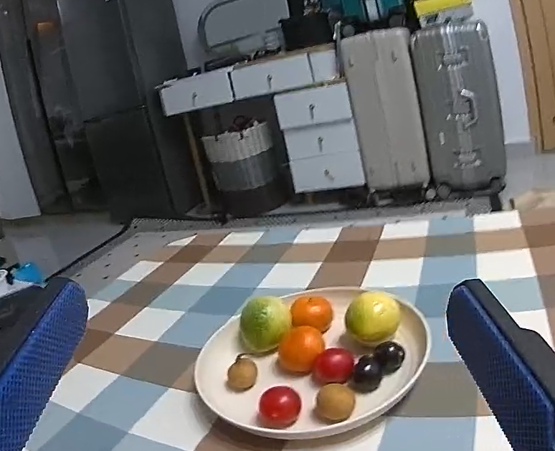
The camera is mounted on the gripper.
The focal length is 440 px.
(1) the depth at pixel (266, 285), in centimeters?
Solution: 55.7 centimeters
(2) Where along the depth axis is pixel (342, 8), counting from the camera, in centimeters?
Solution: 215.9 centimeters
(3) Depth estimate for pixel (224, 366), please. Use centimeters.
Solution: 40.1 centimeters
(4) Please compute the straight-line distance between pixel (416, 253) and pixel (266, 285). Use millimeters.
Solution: 196 millimeters
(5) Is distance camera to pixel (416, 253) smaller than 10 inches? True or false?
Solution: False
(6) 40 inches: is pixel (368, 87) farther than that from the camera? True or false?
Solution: True
